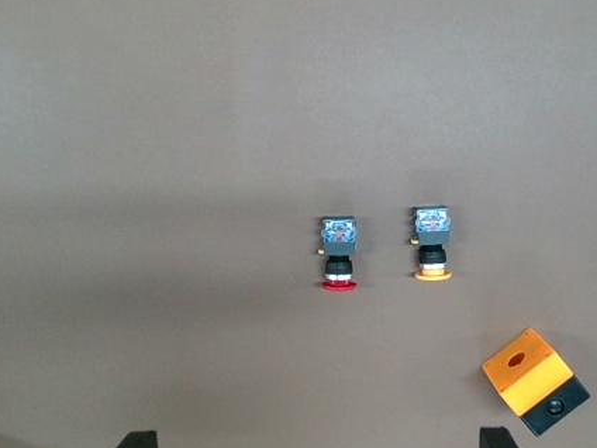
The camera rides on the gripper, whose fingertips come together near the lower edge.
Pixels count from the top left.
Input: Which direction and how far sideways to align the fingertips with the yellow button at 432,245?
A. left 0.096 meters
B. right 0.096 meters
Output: B
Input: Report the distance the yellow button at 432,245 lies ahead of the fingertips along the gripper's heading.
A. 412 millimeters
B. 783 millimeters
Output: A
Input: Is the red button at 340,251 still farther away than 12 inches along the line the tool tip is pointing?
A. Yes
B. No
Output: A
